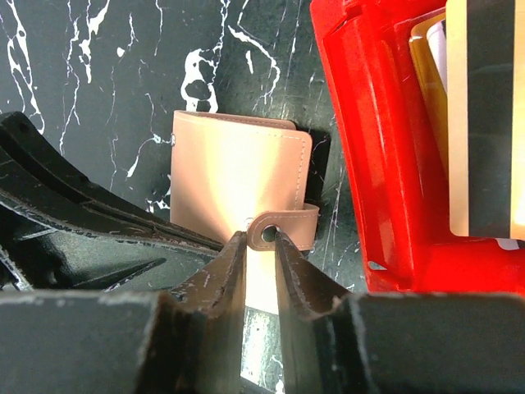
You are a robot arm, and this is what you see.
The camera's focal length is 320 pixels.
### Robot, how far forward along the gripper's axis is the gold credit card @ x=486, y=59 from your fingertips? Roughly is fine. Use a full sentence.
Along where the gripper points, the separation between its tips and the gold credit card @ x=486, y=59 is 22 mm.

### Fingertips to the small red tray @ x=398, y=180, what's the distance? Roughly is fine. Use a full sentence.
Measured at the fingertips, my distance to the small red tray is 67 mm.

### How far to the side of the end effector does the wallet @ x=239, y=167 lie? Roughly is fine. Use a full sentence.
For the fingers to line up with the wallet @ x=239, y=167, the hand should shift 11 mm to the left.

### The gripper must shift which way to line up with the gold credit card @ x=486, y=59, left or right? Use a full sentence.
To center on the gold credit card @ x=486, y=59, the arm must translate right.

### After a 15 mm push forward along its pointing axis, is the end effector still shy of the wallet @ x=239, y=167? Yes or no?
Yes

